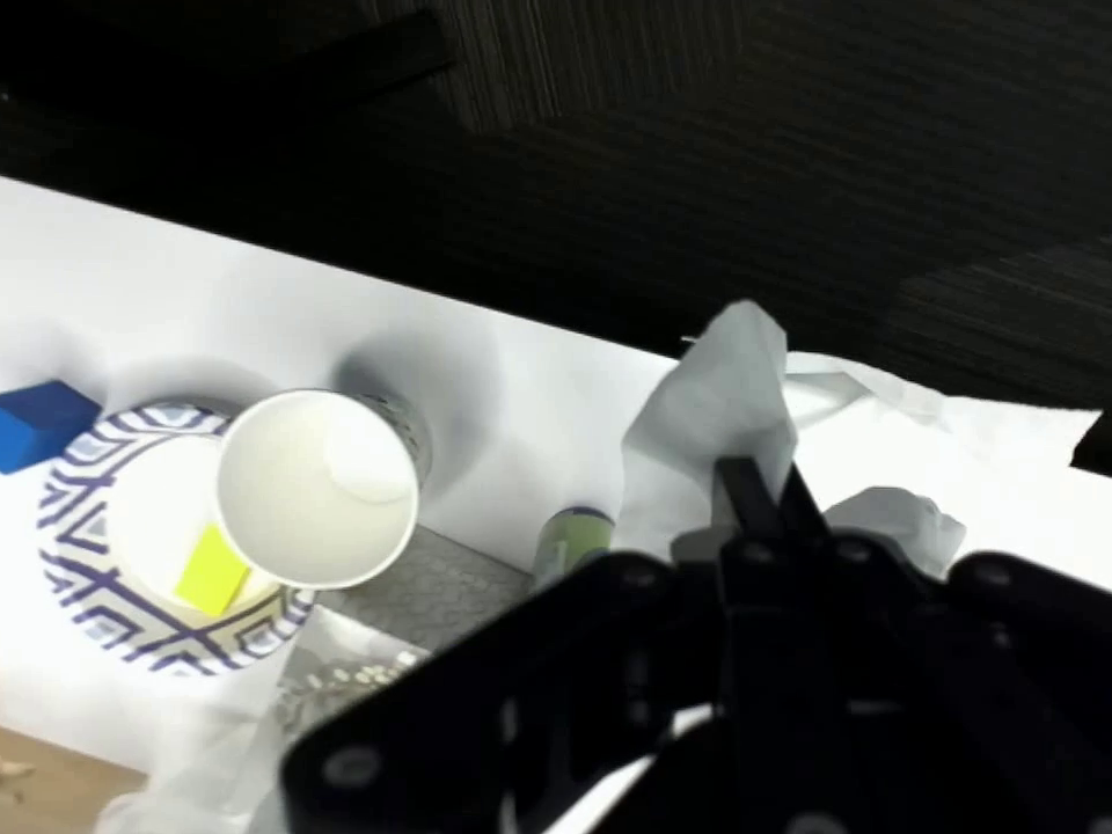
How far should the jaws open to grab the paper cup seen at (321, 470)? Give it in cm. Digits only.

8.7

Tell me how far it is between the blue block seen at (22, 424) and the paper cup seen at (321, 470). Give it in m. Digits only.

0.165

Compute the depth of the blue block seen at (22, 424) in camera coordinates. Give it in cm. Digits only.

42.0

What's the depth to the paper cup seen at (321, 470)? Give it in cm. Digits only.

38.4

